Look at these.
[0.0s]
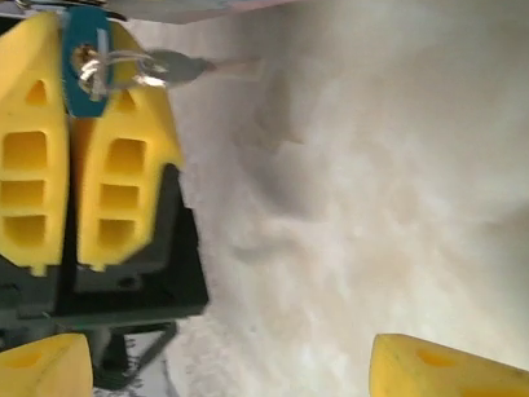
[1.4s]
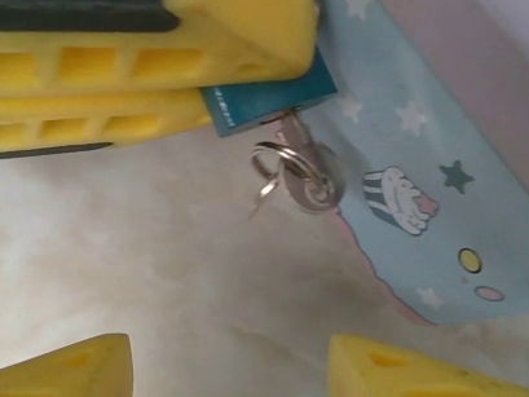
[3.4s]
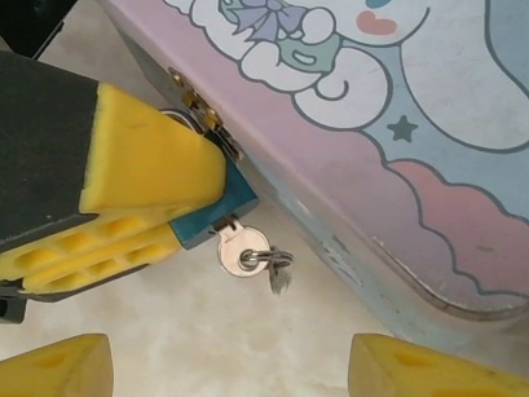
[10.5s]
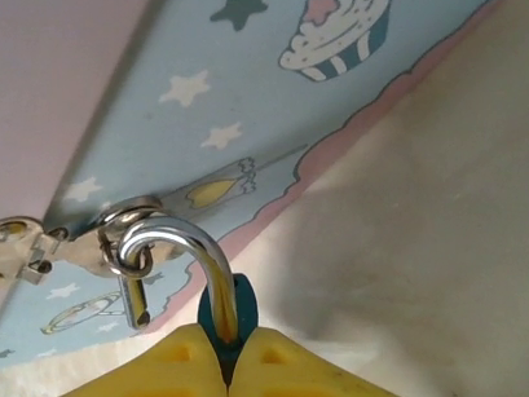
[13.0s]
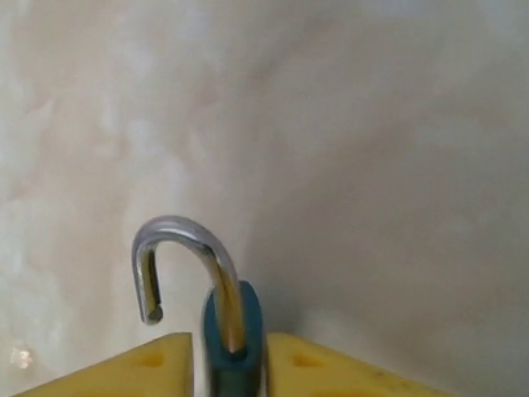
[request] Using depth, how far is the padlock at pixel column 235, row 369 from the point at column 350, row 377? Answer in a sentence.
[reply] Taking depth into account, the padlock at pixel column 235, row 369 and the point at column 350, row 377 are 0.022 meters apart.
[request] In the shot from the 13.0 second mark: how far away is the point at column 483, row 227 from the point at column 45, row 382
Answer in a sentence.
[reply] In the real scene, the point at column 45, row 382 and the point at column 483, row 227 are separated by 0.133 meters, point to point.
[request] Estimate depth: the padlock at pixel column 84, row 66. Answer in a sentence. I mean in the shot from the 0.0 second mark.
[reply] Looking through the camera, the padlock at pixel column 84, row 66 is about 0.108 meters away.
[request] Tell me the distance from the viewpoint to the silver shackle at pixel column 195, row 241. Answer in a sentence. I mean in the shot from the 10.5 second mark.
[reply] The estimated depth of the silver shackle at pixel column 195, row 241 from the camera is 0.088 meters.
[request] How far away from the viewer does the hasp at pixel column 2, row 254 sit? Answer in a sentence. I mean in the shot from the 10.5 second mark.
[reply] The picture puts the hasp at pixel column 2, row 254 at a depth of 0.079 meters.
